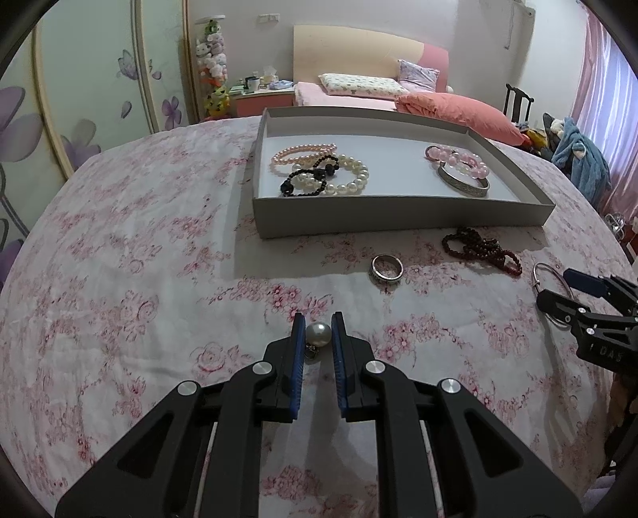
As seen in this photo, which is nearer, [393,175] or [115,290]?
[115,290]

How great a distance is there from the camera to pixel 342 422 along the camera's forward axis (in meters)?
0.10

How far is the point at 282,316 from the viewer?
0.13 m

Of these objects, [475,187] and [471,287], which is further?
[475,187]

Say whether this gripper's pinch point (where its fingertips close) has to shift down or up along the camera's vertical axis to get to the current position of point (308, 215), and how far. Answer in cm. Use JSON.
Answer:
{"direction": "up", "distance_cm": 6.3}

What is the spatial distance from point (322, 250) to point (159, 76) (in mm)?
1724

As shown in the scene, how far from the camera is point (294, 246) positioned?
0.17 meters

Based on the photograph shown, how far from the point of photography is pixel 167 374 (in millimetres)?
104

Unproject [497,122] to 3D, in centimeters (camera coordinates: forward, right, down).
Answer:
(95.8, 102.0, -77.9)

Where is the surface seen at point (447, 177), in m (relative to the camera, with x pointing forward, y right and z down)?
(0.232, 0.141, -0.090)

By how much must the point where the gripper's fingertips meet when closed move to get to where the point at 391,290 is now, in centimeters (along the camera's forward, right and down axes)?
(1.7, 4.6, -1.5)

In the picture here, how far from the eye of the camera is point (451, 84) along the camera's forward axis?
1.80 meters

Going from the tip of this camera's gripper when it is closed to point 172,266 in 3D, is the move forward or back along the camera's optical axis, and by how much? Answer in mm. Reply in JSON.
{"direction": "forward", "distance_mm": 19}

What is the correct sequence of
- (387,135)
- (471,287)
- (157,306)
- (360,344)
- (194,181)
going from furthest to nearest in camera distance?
1. (387,135)
2. (194,181)
3. (471,287)
4. (157,306)
5. (360,344)

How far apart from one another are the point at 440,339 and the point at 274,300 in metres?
0.10

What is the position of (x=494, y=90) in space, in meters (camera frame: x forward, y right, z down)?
(1.790, 2.059, -1.978)

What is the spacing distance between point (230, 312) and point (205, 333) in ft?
0.06

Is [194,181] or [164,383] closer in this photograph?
[164,383]

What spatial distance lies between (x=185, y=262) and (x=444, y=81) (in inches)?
105.58

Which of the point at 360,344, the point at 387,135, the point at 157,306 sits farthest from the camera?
the point at 387,135

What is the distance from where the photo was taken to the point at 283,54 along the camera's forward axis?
1514 mm

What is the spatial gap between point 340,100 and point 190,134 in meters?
1.42

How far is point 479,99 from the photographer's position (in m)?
1.91

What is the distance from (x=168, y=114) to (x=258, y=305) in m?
1.77

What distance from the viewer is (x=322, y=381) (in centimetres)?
11.1

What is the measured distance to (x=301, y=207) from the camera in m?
0.15

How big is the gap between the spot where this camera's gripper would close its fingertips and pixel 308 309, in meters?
0.01
